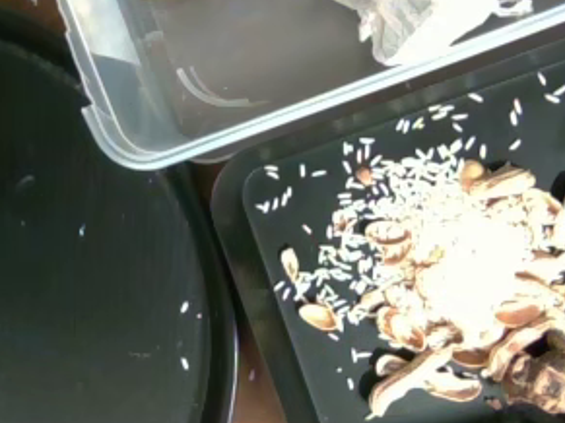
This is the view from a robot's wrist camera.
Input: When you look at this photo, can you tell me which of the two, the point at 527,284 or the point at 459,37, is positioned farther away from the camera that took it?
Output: the point at 527,284
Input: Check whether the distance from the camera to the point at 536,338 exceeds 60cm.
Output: no
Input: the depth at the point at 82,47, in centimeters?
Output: 21.8cm
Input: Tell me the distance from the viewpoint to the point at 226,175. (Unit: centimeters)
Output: 31.5cm
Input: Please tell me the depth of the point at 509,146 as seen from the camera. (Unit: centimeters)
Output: 31.1cm
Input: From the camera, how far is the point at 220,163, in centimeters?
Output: 31.7cm
